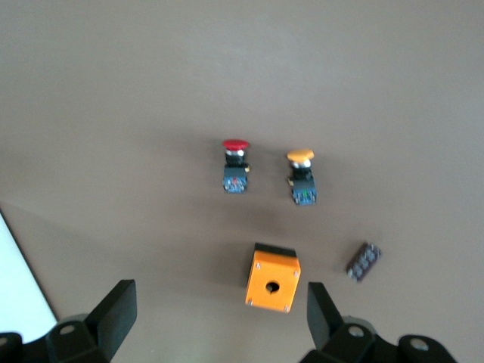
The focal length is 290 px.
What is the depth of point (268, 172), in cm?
46.7
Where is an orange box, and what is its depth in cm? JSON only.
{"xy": [276, 268], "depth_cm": 44.4}
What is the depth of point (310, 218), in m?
0.485
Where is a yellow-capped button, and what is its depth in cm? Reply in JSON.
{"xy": [298, 156], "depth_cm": 43.3}
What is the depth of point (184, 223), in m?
0.498
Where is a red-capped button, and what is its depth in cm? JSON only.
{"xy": [232, 145], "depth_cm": 43.0}
